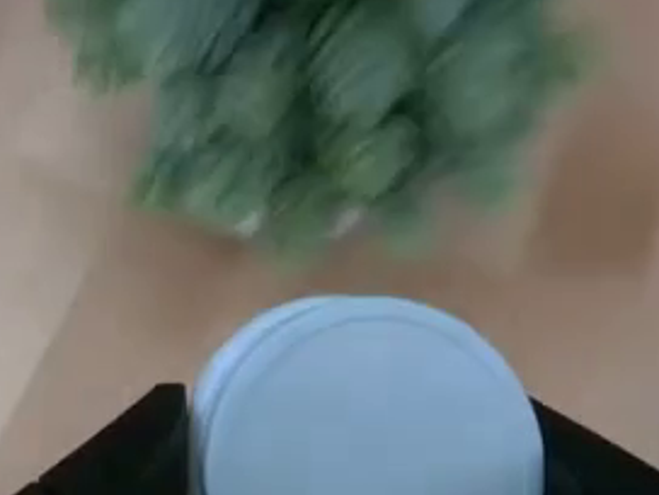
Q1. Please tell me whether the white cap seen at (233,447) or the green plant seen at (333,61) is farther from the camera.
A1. The green plant, by depth.

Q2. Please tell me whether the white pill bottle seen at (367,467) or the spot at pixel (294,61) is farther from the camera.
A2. The spot at pixel (294,61), by depth.

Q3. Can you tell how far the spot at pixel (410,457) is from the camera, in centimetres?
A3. It's 8.4 centimetres away.

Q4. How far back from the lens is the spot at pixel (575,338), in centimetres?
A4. I'd say 29.4 centimetres.

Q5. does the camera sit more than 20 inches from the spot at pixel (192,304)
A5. nope

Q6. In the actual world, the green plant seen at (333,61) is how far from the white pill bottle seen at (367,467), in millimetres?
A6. Looks like 114 millimetres.

